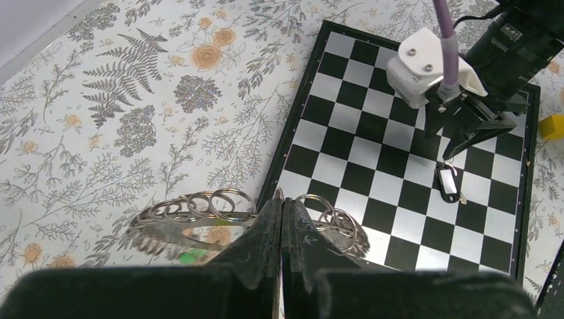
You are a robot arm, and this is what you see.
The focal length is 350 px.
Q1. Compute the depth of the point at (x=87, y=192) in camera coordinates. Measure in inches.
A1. about 16.8in

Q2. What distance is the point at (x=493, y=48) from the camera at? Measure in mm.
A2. about 291mm

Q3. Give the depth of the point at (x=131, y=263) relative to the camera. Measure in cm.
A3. about 40.0cm

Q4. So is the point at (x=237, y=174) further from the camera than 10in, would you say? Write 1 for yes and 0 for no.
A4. 1

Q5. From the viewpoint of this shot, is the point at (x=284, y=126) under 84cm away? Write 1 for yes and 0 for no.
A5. 1

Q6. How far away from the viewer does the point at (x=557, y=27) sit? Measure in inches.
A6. about 10.3in

